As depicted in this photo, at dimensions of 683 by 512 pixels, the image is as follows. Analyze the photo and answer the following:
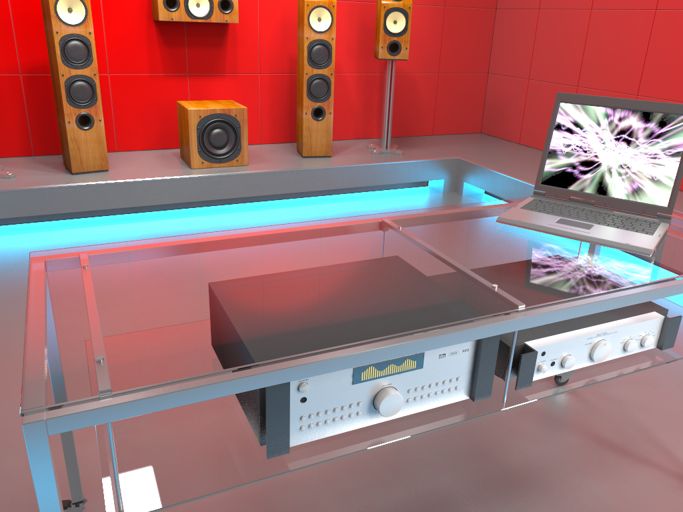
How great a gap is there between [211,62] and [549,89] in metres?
2.46

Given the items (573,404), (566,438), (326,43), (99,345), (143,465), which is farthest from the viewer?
(326,43)

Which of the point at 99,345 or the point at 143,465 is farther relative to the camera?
the point at 143,465

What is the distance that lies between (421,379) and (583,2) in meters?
3.87

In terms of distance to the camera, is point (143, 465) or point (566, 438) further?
point (566, 438)

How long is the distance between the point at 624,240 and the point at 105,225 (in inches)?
112

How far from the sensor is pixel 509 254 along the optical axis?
1.24 m

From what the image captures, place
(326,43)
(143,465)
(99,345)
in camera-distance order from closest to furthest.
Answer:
(99,345), (143,465), (326,43)

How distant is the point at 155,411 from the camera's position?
0.77 meters

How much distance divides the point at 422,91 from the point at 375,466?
12.2 ft

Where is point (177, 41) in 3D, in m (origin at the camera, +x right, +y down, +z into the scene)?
(-1.08, -1.41, 3.88)

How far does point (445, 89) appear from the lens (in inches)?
191

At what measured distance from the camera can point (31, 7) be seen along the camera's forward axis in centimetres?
348

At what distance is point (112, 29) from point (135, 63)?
0.24m

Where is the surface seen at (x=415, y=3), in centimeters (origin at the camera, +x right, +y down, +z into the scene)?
(56, -192, 448)

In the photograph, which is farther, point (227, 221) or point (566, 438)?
point (227, 221)

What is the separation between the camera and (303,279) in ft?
3.55

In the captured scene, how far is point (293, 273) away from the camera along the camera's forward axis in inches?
43.5

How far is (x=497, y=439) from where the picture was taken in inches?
68.7

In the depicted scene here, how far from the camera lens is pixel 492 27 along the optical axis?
4838 millimetres

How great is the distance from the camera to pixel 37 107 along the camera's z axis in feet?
12.0

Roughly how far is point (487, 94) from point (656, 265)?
4109 millimetres

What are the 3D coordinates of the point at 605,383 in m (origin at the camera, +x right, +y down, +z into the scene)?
(0.91, 0.44, 2.04)
